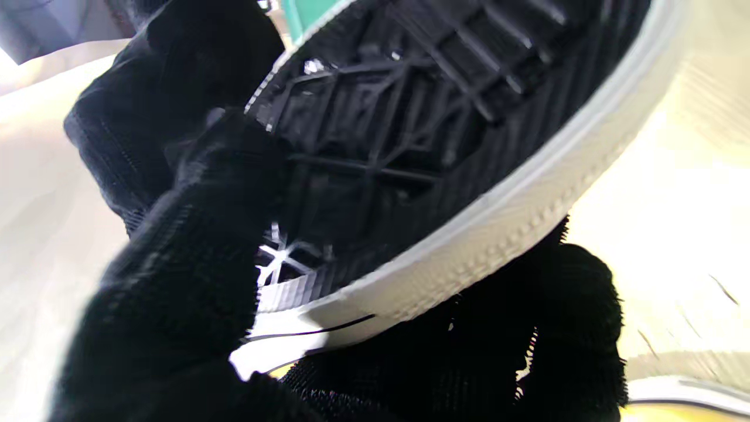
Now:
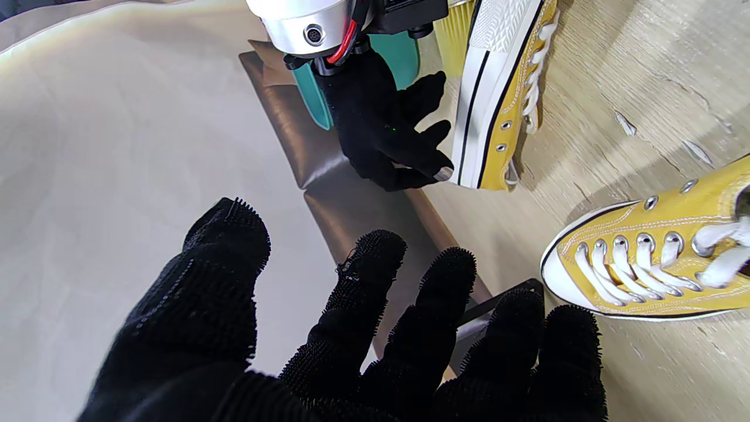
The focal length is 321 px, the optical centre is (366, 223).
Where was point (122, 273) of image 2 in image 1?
hidden
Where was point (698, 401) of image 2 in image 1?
out of view
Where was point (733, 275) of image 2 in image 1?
out of view
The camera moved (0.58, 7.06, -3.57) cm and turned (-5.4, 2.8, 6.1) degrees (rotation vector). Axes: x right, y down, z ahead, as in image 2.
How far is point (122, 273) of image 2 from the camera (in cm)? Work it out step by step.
Same point in image 1: hidden, so can't triangulate
Depth by eye ≈ 59.5 cm
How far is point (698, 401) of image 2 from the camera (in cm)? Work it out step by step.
Same point in image 1: out of view, so can't triangulate
Depth by eye ≈ 23.6 cm
